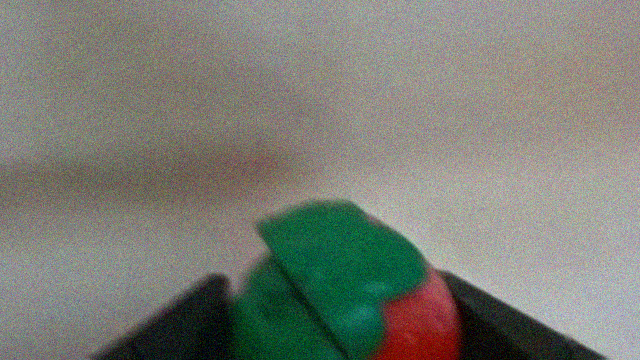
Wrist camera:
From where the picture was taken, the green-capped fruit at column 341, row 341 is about 8 centimetres away.
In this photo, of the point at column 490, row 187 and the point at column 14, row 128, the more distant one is the point at column 490, row 187.
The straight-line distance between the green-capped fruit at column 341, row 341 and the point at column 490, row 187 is 9 centimetres.
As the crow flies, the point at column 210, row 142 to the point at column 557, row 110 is 10 centimetres.
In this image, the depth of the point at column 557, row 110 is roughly 15 centimetres.
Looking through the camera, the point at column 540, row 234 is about 16 centimetres away.
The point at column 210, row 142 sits 11 centimetres from the camera.
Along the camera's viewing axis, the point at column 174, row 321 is 8 centimetres out.
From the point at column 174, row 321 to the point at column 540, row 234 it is 13 centimetres.
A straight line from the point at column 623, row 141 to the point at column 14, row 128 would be 16 centimetres long.
